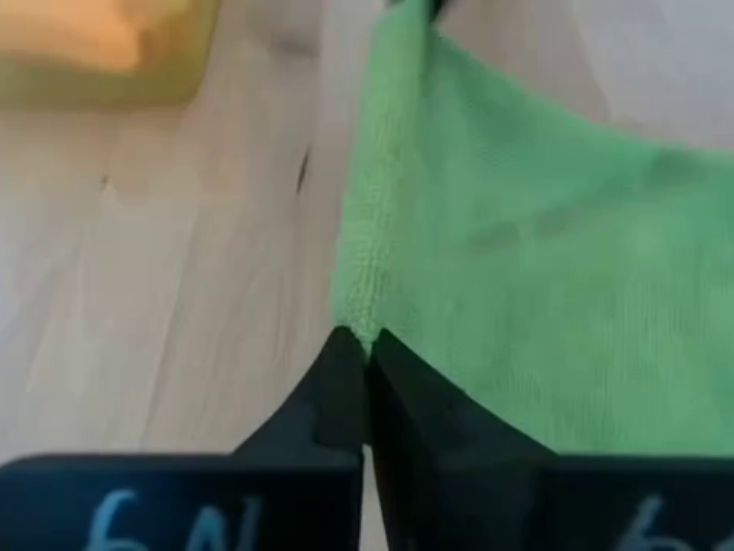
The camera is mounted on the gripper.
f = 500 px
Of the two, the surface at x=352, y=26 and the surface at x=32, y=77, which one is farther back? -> the surface at x=352, y=26
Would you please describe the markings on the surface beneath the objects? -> It has a pale wood grain with a few small dark marks.
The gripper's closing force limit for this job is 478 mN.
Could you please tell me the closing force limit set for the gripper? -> 478 mN
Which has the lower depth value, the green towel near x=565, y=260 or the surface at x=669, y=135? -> the green towel near x=565, y=260
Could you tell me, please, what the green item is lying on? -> A light wooden surface
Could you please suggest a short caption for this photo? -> Gripper at a green cloth's edge
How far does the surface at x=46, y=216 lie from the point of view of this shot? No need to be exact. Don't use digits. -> twenty centimetres
